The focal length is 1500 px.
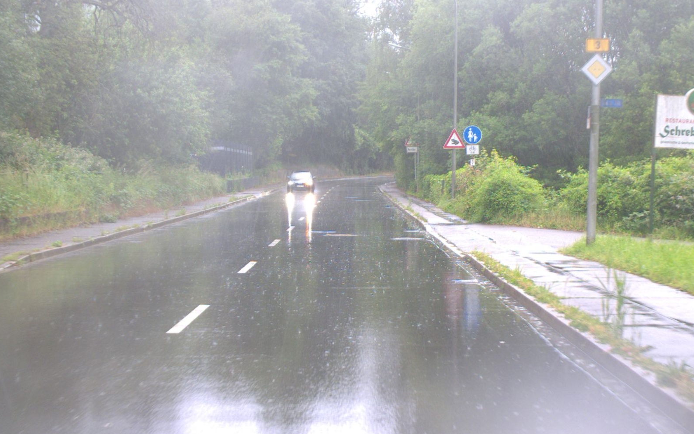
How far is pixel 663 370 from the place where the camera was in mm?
10856

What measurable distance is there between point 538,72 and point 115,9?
25394 millimetres

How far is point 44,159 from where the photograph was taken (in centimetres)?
4306

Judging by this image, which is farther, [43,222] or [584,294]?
[43,222]

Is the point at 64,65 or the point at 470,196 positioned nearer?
the point at 64,65

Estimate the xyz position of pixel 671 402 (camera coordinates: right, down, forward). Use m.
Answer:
(2.11, 1.20, 9.75)

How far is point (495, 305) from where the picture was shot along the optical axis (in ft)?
160

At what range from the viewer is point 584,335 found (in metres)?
13.7

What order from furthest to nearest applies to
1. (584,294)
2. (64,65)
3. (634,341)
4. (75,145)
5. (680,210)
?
(75,145), (64,65), (680,210), (584,294), (634,341)

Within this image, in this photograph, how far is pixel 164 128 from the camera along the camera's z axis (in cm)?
5853

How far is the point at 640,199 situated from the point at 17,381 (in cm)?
1699

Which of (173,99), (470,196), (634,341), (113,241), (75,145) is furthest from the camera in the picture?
(173,99)

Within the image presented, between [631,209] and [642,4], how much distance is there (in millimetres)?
28779

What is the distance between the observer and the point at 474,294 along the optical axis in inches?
1913

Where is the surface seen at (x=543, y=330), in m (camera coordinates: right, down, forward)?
(2.27, 1.30, 17.36)

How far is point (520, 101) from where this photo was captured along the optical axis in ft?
228

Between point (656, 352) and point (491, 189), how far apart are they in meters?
30.9

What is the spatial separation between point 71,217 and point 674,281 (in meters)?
20.5

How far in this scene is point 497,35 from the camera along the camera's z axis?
237 feet

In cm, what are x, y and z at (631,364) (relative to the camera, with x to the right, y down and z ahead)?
(219, 112, 1155)

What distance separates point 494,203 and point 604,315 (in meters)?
28.0

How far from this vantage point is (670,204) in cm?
3973

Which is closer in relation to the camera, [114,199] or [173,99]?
[114,199]
